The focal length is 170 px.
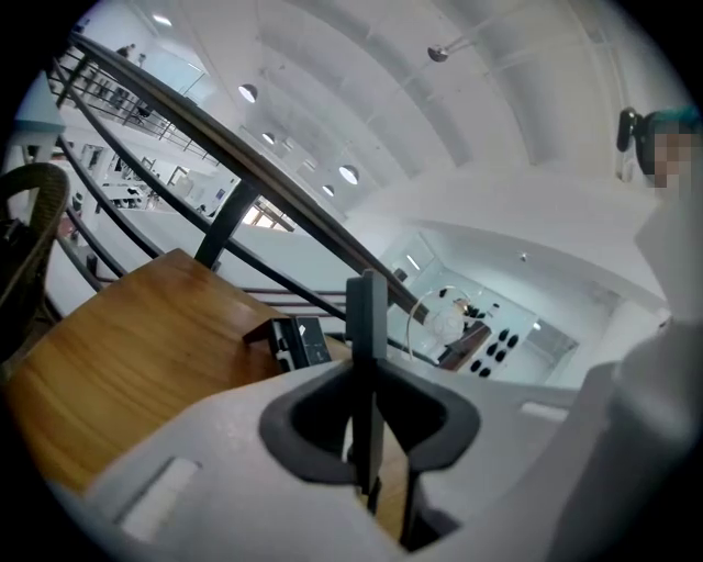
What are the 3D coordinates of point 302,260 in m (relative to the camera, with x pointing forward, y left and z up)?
(1.931, 0.653, 0.234)

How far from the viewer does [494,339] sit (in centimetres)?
266.1

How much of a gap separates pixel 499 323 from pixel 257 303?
3930 millimetres

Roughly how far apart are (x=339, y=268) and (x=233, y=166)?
1977 millimetres

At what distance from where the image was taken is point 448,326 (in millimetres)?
513

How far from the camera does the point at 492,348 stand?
8.634 feet

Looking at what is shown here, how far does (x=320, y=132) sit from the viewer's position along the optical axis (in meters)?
4.141

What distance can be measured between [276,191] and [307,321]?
13.36 inches

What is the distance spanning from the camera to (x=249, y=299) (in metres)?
0.404

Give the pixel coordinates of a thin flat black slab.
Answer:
(368, 319)

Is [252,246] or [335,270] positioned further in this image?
[335,270]

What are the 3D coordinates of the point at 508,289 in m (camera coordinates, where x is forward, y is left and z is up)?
(2.756, -3.153, -0.192)

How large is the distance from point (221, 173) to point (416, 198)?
708.5 centimetres

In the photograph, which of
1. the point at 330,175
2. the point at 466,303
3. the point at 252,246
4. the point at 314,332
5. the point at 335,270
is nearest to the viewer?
the point at 314,332

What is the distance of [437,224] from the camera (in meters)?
2.626

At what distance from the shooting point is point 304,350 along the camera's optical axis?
0.268 m

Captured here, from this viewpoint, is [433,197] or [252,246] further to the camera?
[433,197]

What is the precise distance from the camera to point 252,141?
4379 mm
